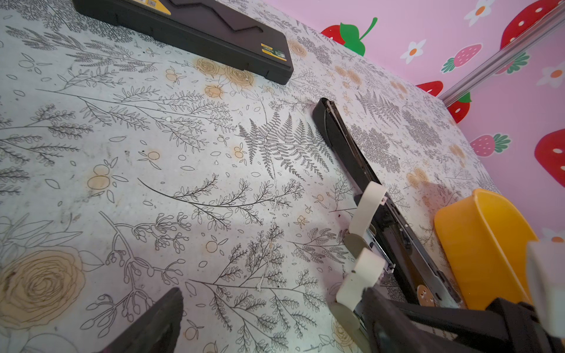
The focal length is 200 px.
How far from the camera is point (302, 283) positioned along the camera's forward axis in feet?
0.599

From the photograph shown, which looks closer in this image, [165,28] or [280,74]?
[165,28]

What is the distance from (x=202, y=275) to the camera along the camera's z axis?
0.151 m

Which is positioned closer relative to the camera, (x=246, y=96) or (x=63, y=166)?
(x=63, y=166)

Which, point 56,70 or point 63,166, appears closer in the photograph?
point 63,166

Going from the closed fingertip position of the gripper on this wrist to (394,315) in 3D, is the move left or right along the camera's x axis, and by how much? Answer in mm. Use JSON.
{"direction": "right", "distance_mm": 45}

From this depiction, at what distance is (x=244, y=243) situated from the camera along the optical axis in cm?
17.5

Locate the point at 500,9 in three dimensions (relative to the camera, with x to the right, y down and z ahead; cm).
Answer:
(57.1, -41.5, 50.1)

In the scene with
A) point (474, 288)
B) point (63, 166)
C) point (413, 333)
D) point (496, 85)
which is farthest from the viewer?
point (496, 85)

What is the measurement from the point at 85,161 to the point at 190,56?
0.547 feet

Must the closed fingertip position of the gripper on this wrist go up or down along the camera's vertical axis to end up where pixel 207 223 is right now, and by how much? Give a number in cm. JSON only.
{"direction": "up", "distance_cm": 2.0}

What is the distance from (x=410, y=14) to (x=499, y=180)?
51.5cm

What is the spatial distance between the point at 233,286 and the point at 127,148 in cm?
13.9

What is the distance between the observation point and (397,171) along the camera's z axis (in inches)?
13.52

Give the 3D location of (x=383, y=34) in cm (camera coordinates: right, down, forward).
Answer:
(28.6, -36.8, 51.7)

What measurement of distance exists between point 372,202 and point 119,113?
0.782 ft

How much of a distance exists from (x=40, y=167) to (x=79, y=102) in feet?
0.198

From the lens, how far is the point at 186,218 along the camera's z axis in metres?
0.163

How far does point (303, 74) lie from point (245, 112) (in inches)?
6.45

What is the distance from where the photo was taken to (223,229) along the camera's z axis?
172mm

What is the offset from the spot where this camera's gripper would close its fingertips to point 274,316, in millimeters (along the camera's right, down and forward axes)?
(1, 49, 67)

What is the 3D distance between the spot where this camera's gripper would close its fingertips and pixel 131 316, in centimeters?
9.8

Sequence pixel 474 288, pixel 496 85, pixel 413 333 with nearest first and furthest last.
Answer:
pixel 413 333 < pixel 474 288 < pixel 496 85

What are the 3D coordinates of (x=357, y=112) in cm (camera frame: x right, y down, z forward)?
(15.7, -12.9, 37.3)

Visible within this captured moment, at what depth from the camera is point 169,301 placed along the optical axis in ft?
0.271

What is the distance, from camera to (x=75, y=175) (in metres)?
0.143

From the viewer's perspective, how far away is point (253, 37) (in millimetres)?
277
